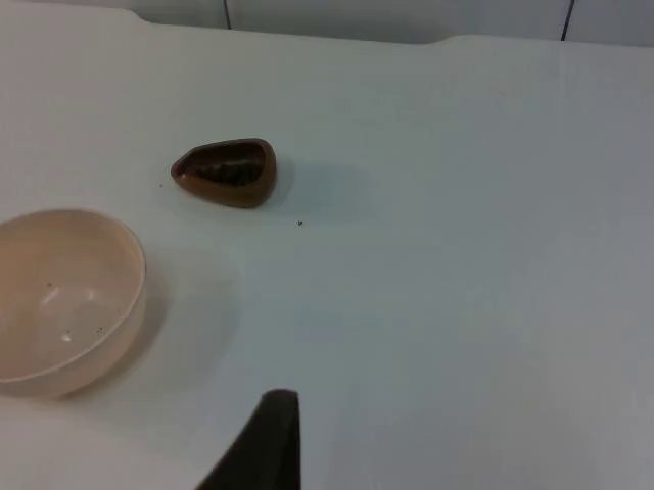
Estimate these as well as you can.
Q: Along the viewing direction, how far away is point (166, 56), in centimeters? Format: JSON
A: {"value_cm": 72.7}
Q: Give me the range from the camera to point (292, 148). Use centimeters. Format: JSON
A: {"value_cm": 60.6}
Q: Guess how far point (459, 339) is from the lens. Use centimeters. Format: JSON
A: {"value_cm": 45.0}
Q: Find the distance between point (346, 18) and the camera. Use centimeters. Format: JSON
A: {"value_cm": 74.7}
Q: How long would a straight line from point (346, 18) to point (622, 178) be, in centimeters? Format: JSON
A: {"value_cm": 37.5}
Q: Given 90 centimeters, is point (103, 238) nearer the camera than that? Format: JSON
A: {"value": true}
